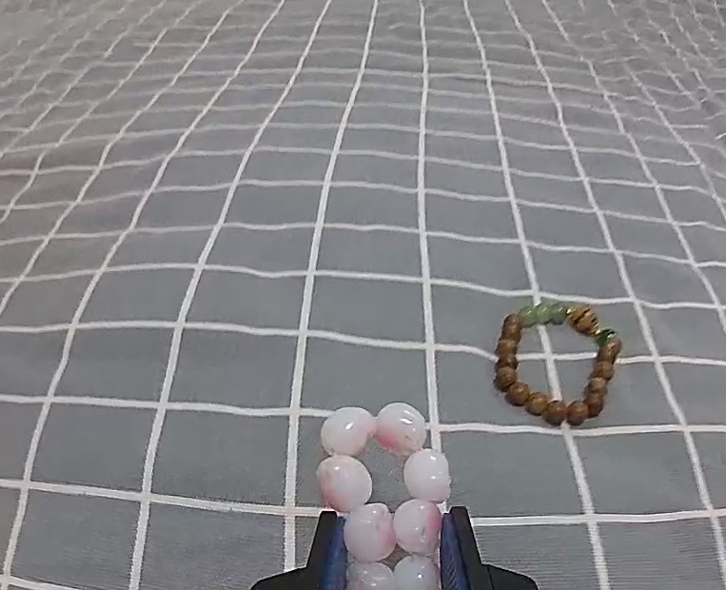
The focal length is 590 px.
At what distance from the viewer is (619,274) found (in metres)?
0.268

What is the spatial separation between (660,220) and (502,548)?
230 millimetres

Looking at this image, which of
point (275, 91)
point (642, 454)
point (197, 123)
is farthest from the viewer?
point (275, 91)

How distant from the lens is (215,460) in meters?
0.188

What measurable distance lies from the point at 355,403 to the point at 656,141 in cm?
32.8

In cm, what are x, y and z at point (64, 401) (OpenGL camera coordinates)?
(-11.7, -3.7, -20.5)

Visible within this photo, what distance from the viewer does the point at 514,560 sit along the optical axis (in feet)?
0.538

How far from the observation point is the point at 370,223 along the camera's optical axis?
286mm

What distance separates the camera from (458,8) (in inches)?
22.78

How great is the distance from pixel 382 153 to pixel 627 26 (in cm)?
46.9

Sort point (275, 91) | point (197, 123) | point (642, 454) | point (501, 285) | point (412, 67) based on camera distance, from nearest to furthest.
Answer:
point (642, 454)
point (501, 285)
point (197, 123)
point (275, 91)
point (412, 67)

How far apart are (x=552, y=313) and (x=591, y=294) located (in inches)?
1.12

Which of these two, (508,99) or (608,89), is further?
(608,89)

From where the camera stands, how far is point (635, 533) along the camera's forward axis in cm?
16.9

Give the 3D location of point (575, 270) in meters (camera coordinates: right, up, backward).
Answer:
(0.101, 0.014, -0.269)

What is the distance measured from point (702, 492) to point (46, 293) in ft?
0.960

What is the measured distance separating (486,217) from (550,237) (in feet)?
0.112

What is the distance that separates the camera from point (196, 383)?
0.691ft

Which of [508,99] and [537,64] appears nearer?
[508,99]

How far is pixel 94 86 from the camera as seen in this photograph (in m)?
0.443

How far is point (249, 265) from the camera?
260 millimetres

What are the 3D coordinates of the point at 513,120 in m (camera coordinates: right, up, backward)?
(0.103, 0.125, -0.391)

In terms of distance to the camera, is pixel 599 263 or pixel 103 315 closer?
pixel 103 315
